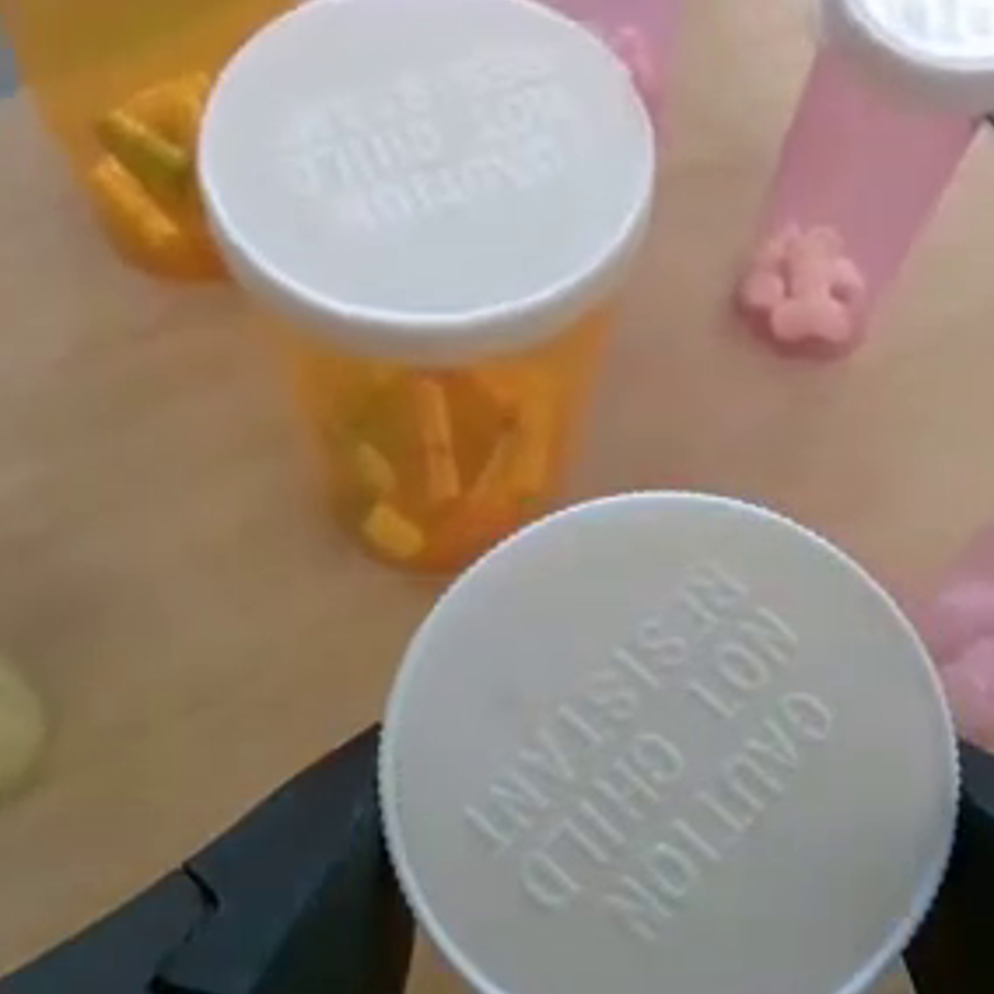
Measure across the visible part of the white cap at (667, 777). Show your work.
Physical span ≈ 4.5 cm
Edge pixels: (464, 574), (870, 980)
Span in pixels = √((870 − 464)² + (980 − 574)²) = 574 px
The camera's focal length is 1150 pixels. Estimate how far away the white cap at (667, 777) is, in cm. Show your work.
Depth = focal length × physical span ÷ span in pixels = 1150 × 4.5 ÷ 574 = 9.0 cm
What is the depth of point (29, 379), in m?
0.171
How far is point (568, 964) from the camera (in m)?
0.085
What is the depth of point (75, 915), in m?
0.143
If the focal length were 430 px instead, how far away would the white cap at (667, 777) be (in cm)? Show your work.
Depth = focal length × physical span ÷ span in pixels = 430 × 4.5 ÷ 574 = 3.4 cm
